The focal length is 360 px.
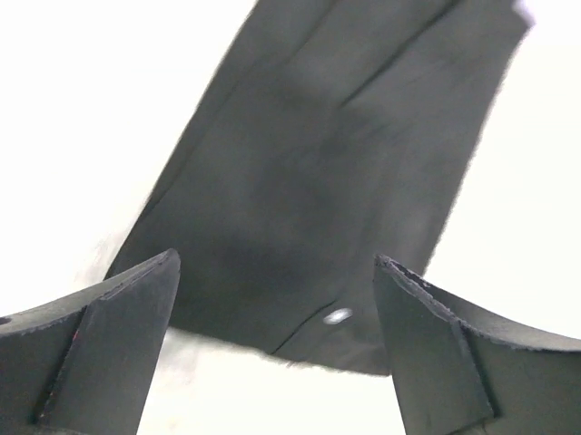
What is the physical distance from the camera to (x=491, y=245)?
0.42m

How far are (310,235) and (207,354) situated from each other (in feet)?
0.39

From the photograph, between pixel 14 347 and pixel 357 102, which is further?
pixel 357 102

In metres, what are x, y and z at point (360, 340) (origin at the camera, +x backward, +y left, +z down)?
(-0.328, -0.066, 0.112)

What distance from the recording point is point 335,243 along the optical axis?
0.997ft

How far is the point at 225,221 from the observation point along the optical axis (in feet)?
0.83

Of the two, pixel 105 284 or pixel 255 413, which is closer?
pixel 105 284

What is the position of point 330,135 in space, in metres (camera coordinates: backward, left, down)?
(-0.287, -0.034, -0.068)

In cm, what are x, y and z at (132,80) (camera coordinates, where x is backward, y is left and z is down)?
(-21.2, 9.4, -8.4)

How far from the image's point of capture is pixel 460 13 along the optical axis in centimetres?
32.1

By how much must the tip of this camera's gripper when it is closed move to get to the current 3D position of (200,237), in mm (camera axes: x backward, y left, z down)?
(-96, 55, -5)

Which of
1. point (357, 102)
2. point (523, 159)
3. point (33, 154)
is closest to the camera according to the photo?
point (33, 154)

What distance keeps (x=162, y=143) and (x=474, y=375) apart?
0.691ft

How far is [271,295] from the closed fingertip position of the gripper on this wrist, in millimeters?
131

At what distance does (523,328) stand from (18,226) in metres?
0.23

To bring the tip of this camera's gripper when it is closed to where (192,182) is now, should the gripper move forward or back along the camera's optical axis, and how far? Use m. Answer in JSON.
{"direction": "forward", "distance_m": 0.088}

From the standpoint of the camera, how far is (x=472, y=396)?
0.07m

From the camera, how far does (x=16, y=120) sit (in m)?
0.19

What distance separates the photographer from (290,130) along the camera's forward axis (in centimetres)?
26.8

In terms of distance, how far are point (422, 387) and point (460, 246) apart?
0.34m

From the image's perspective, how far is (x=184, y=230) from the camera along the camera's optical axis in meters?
0.24

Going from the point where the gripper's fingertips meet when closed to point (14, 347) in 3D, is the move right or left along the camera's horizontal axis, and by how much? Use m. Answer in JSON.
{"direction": "left", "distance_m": 0.042}

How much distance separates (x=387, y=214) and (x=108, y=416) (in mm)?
281

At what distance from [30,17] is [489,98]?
40.6cm

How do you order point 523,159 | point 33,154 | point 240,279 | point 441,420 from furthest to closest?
1. point 523,159
2. point 240,279
3. point 33,154
4. point 441,420

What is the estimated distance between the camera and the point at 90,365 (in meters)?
0.09
